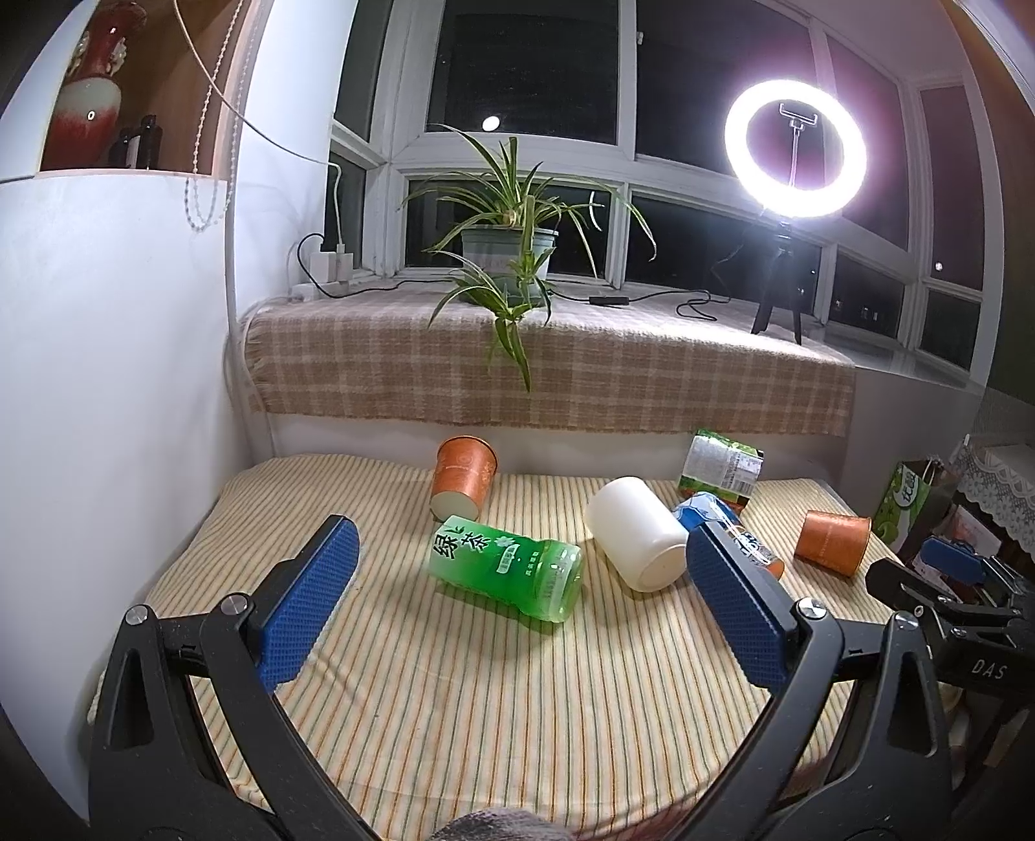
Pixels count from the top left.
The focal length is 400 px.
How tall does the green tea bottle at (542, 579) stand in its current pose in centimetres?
It stands 6.7 cm high.
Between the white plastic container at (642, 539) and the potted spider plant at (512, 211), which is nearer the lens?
Going with the white plastic container.
